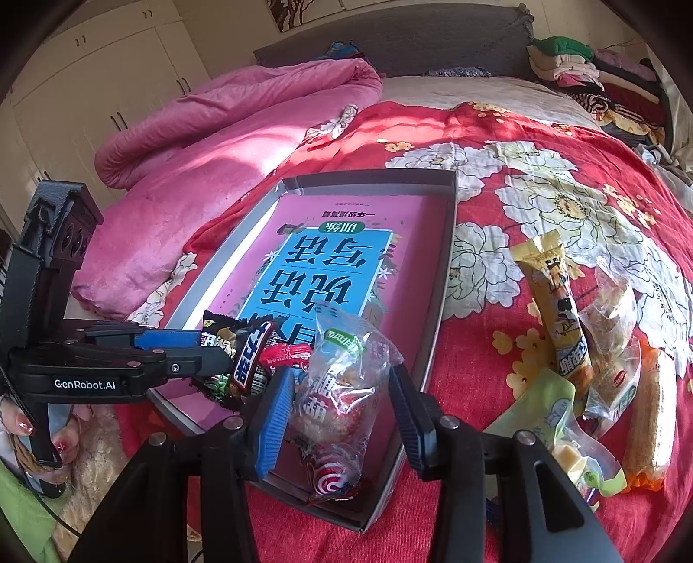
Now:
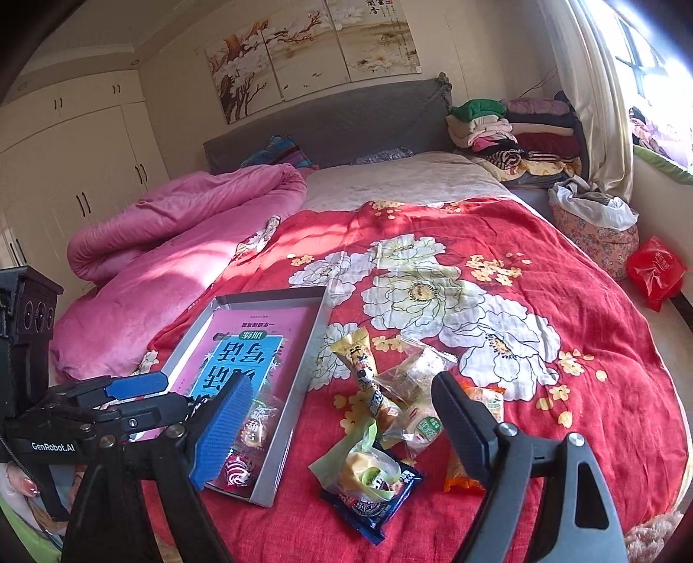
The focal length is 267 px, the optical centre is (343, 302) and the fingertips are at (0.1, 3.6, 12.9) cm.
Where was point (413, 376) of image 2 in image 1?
[622, 321]
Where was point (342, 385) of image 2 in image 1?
[502, 316]
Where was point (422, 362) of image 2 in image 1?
[626, 301]
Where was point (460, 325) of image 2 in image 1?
[629, 262]
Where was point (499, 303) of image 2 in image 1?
[654, 248]
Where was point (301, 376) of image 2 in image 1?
[447, 293]
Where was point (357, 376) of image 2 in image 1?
[552, 306]
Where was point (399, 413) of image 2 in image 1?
[593, 374]
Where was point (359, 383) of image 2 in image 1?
[558, 318]
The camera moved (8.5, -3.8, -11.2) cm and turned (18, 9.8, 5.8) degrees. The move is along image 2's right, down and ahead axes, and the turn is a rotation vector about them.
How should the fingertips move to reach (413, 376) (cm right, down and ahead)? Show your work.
In image 1: (622, 321)
Lens distortion: too large to triangulate
Depth ~ 22.1 cm
Right of the camera ~ 6.1 cm
Down from the camera ~ 6.4 cm
Offset = (right, down, depth) - fingertips = (6.1, 6.4, 22.1) - (0.1, 3.6, 12.9) = (6.0, 2.8, 9.2) cm
Is that point where the fingertips would close? no
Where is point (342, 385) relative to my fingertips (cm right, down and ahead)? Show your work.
In image 1: (502, 316)
Lens distortion: too large to triangulate
Depth ~ 27.6 cm
Right of the camera ~ -0.1 cm
Down from the camera ~ 8.9 cm
Offset = (right, down, depth) - fingertips = (-0.1, 8.9, 27.6) - (0.1, 3.6, 12.9) = (-0.2, 5.3, 14.7) cm
Is that point where the fingertips would close? no
